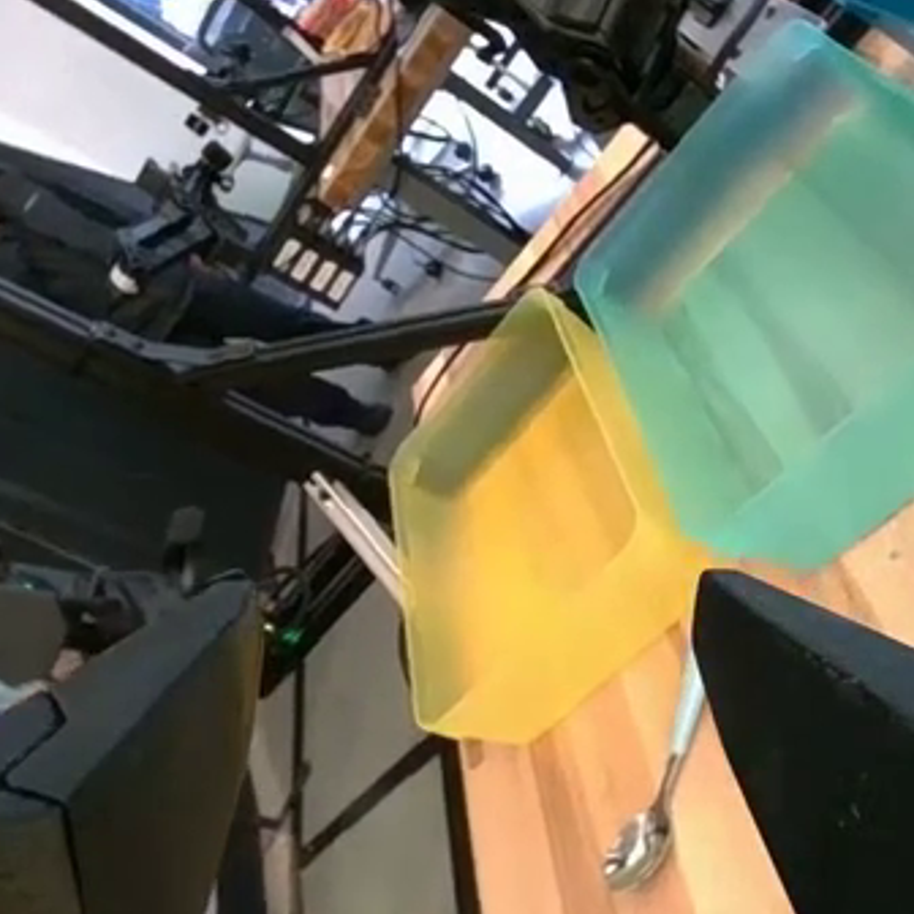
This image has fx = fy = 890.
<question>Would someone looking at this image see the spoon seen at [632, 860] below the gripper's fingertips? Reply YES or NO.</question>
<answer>YES</answer>
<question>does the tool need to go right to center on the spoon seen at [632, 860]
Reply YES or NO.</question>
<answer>YES</answer>
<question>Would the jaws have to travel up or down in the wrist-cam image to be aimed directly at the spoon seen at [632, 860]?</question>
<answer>down</answer>
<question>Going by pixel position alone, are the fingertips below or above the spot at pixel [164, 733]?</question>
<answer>above</answer>
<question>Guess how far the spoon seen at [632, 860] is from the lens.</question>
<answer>41.6 centimetres</answer>
